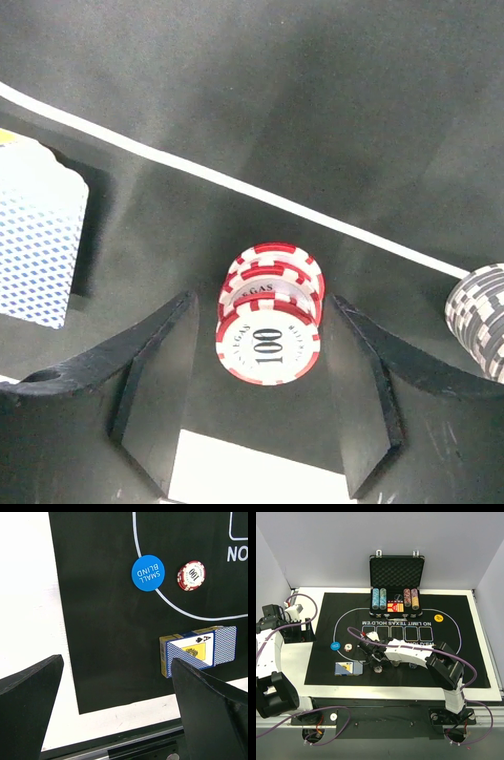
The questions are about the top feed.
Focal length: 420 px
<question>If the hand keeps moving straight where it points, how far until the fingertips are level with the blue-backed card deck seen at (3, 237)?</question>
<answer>Around 0.5in to go.</answer>
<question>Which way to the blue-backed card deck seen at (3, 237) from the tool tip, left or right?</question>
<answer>left</answer>
